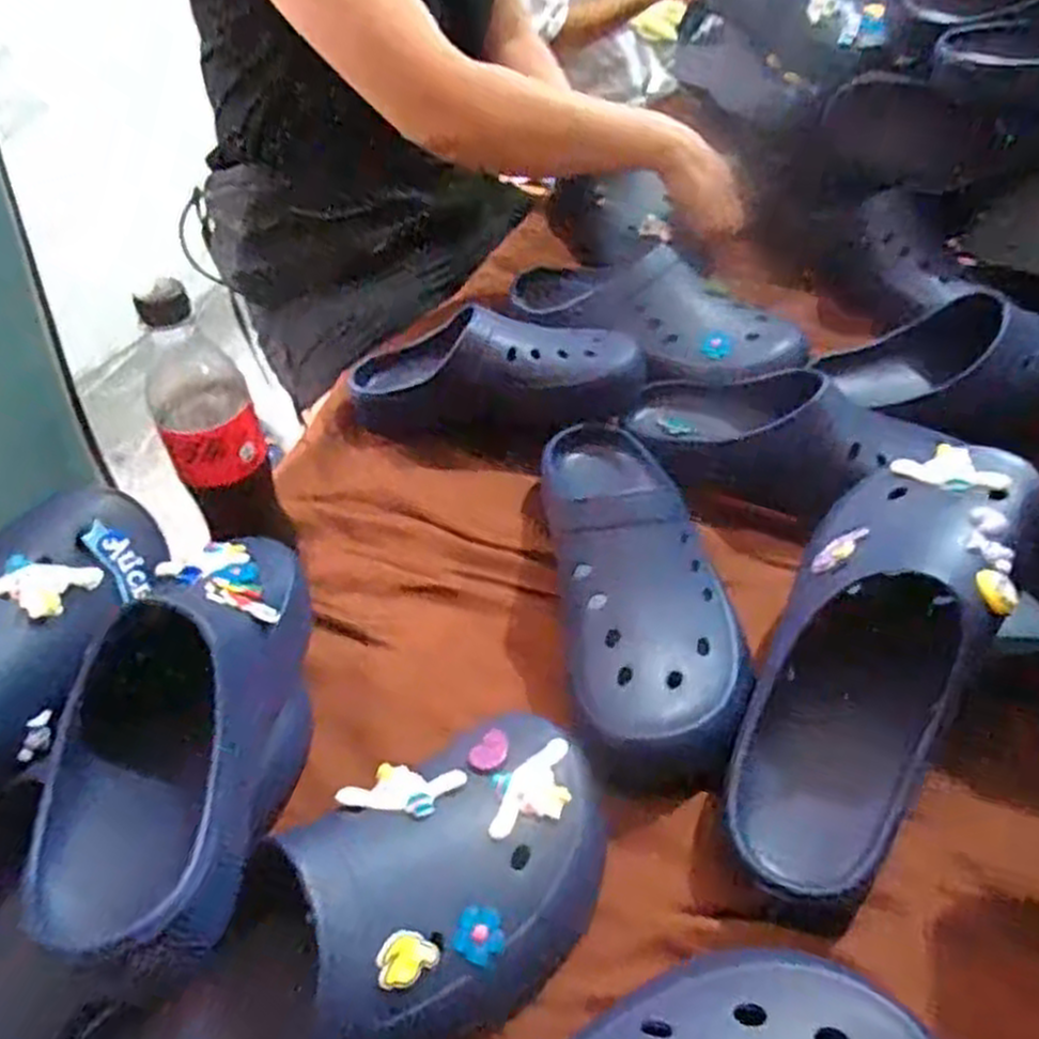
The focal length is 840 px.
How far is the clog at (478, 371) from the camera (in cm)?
71.3
